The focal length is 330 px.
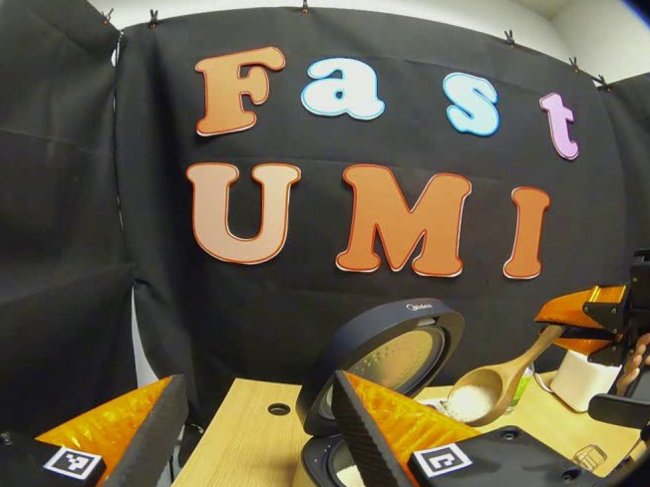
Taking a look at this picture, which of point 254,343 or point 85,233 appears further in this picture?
point 254,343

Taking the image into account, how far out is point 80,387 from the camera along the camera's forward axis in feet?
1.852

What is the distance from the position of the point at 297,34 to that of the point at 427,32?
45.3 cm

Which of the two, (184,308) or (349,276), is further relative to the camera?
(184,308)

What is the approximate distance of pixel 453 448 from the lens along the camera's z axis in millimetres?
75

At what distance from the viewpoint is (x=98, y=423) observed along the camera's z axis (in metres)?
0.078

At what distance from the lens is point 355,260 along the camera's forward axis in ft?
2.868

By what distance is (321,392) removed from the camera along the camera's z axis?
33.7 cm

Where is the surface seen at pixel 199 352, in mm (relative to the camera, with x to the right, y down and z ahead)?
(-417, 433, 982)

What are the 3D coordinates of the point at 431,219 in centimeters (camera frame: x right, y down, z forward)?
(30.4, -7.5, 86.8)

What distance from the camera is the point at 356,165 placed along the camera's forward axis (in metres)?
0.850

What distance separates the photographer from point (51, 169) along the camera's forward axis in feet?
1.706

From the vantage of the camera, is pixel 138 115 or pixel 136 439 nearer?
pixel 136 439

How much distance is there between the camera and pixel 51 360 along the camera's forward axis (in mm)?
474

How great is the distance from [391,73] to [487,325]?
92.4cm

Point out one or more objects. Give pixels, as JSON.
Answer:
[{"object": "rice-loaded light wooden spoon", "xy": [496, 386]}]

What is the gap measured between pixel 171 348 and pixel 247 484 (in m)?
0.699

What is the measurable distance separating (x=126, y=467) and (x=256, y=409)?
0.756 m
